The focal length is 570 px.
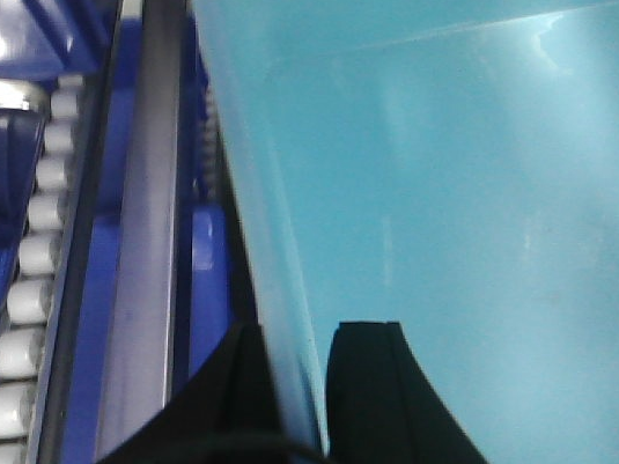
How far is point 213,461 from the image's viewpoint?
0.243 feet

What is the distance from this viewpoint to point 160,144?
40.6 centimetres

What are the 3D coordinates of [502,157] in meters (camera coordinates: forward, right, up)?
(0.205, 0.069, 0.027)

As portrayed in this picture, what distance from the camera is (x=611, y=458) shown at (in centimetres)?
19.2

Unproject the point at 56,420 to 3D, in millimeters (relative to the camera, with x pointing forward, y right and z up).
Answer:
(339, -147, -109)

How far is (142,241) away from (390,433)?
0.31 meters

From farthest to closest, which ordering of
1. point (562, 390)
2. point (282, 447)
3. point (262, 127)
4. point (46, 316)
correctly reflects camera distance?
point (46, 316), point (262, 127), point (562, 390), point (282, 447)

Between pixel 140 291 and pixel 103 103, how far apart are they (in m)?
0.19

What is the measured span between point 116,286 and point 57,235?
10.8 centimetres

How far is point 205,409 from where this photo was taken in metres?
0.08

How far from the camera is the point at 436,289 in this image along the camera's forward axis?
7.88 inches

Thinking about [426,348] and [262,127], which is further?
[262,127]

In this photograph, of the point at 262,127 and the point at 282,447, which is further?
the point at 262,127

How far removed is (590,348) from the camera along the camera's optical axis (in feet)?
0.65

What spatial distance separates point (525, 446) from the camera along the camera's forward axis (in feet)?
0.64

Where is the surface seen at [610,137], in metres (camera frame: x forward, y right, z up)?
(0.209, 0.110, 0.035)

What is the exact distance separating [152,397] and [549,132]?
0.798ft

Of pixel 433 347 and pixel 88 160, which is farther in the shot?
pixel 88 160

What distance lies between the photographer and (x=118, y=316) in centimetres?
34.2

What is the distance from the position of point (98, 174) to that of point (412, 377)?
38.2 cm

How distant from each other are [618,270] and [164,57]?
361 mm

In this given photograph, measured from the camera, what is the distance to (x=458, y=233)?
0.662 ft

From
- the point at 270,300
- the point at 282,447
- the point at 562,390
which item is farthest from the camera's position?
the point at 562,390
